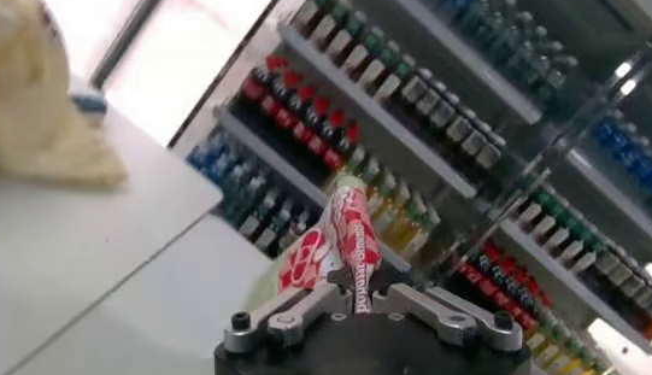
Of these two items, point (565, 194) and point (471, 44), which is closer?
point (471, 44)

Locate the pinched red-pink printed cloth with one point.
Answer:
[347, 241]

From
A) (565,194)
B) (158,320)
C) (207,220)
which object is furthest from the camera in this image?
(565,194)

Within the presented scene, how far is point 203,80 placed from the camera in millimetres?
2008

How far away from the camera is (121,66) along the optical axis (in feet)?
6.665

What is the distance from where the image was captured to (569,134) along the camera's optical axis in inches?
49.57

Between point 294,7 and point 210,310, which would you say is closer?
point 210,310

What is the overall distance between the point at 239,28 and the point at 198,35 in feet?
0.698

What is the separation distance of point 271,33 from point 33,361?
1.594 m

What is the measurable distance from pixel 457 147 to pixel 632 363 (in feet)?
5.893

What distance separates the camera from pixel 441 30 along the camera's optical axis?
1.309 m

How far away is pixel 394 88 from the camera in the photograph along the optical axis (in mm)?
1353

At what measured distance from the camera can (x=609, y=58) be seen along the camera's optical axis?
4.250ft

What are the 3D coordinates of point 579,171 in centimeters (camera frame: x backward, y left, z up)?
(-142.3, -92.7, 5.7)

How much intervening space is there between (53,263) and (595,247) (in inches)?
65.79

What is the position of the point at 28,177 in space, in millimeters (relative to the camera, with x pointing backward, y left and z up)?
(-410, 304, 10)

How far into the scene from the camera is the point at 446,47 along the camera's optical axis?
1365 mm

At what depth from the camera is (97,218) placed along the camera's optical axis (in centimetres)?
43.3
